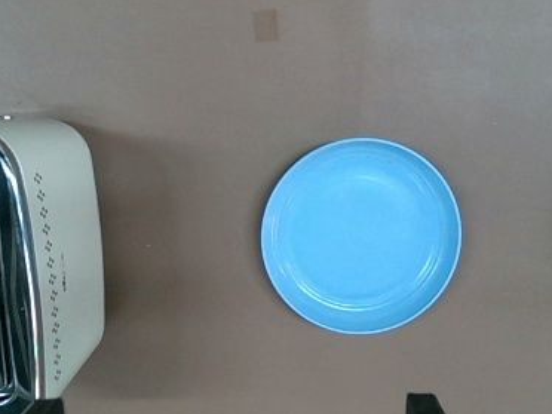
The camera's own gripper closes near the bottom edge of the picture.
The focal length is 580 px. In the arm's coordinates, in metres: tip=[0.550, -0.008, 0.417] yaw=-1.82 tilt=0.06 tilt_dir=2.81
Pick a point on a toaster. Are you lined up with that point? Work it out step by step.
Toaster: pixel (57, 260)
Spot straight below the gripper: (268, 190)
Error right in the image ≈ -0.164 m
Error up in the image ≈ -0.031 m
Image right, in the arm's axes = (cos(yaw), sin(yaw)) = (cos(-1.82), sin(-1.82)) = (-0.247, -0.969)
Image up, in the arm's axes = (-sin(yaw), cos(yaw)) = (0.969, -0.247)
Move = error right · image right + error up · image up = -0.164 · (-0.247, -0.969) + (-0.031) · (0.969, -0.247) = (0.010, 0.167) m
New position = tip + move = (0.550, -0.008) + (0.010, 0.167) = (0.560, 0.159) m
Length of the move = √(0.010² + 0.167²) = 0.167 m
Lined up (within 0.02 m)? 0.167 ≥ 0.02, so no
